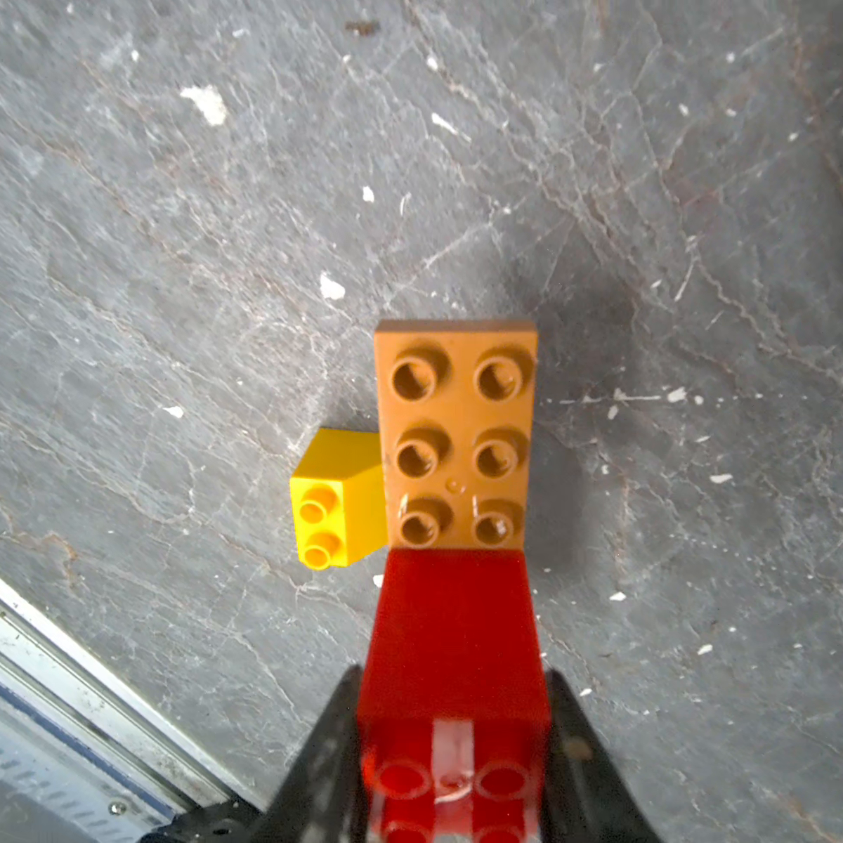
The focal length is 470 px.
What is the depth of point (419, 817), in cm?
8.1
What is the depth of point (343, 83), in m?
0.12
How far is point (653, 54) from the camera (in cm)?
11.2
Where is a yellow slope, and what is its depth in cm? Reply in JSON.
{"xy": [337, 503], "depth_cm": 14.0}
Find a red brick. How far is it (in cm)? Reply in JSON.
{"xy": [453, 627], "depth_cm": 9.0}
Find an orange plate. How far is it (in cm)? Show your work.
Pixel: (455, 430)
Endpoints: (379, 433), (531, 436)
Size in pixels = √((531 − 379)² + (436 − 433)²) = 152 px
Actual size ≈ 3.1 cm
Depth = focal length × actual size / size in pixels = 470 × 3.1 / 152 = 9.6 cm
